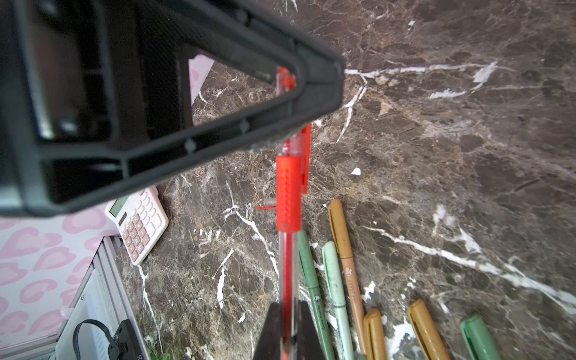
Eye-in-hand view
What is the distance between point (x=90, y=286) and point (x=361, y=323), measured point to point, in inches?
24.8 inches

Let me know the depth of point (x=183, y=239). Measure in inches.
14.1 inches

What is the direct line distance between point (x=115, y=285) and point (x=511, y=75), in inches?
27.4 inches

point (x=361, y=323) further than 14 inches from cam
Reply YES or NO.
NO

